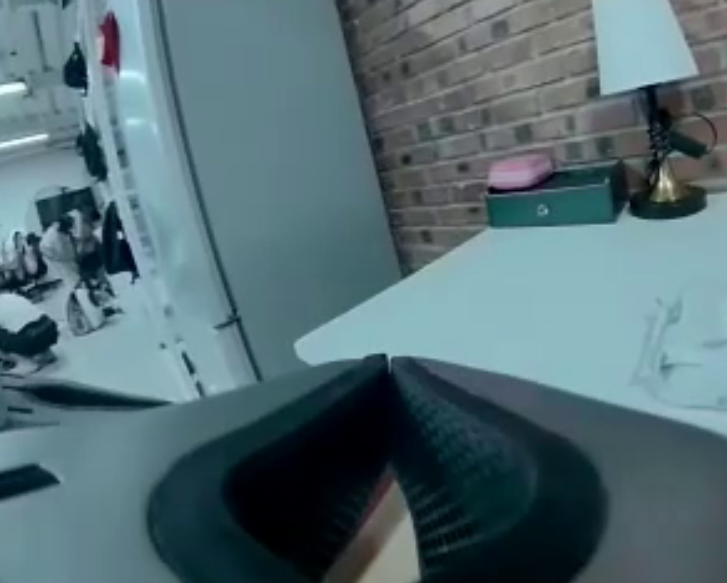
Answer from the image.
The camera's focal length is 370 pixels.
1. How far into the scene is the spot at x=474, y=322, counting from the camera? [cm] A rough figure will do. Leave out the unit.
44
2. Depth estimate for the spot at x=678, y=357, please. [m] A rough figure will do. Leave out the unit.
0.21
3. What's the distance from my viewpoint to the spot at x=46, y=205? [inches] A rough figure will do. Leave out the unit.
186
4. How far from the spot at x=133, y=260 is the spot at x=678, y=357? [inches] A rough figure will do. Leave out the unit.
53
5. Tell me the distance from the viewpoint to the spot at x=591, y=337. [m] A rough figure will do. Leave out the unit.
0.34
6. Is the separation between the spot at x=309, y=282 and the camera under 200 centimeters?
Yes.
